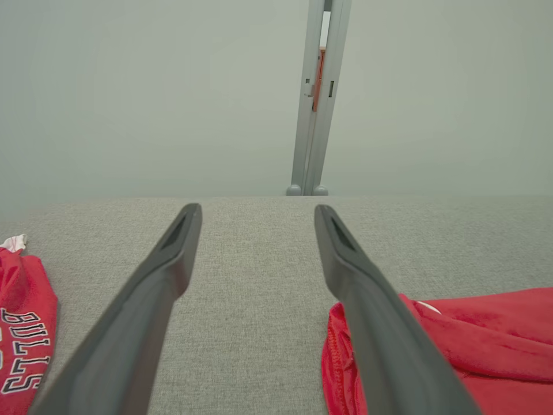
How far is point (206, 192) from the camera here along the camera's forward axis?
0.718m

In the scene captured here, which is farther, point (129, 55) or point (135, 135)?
point (135, 135)

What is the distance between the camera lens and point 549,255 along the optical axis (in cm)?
34.5

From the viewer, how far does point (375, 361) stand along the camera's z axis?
0.065m

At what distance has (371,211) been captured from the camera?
1.330 ft

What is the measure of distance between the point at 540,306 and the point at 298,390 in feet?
0.717

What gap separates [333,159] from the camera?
0.718 meters

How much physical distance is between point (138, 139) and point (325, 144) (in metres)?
0.446

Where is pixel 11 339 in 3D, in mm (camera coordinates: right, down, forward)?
(-175, 88, 166)

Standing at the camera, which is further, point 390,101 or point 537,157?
point 537,157

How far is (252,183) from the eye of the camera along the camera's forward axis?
723 mm

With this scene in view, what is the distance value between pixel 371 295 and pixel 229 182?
0.662 m

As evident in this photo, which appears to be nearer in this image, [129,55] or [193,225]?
[193,225]

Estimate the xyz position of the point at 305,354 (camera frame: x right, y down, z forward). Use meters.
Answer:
(0.021, 0.107, 0.209)

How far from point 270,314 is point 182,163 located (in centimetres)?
52.7

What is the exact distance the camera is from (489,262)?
32.0cm

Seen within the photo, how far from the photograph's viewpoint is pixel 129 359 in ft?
0.180
